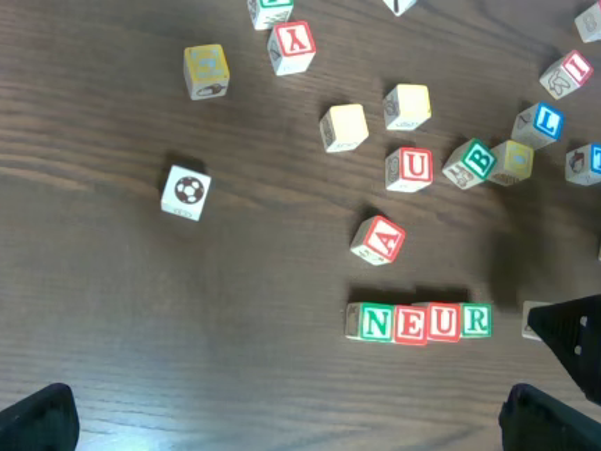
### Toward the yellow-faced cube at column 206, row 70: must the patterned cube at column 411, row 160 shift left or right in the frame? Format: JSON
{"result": "left"}

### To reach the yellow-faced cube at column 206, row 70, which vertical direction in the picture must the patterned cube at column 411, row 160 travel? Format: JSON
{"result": "up"}

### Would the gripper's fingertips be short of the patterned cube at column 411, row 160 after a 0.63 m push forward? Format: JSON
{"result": false}

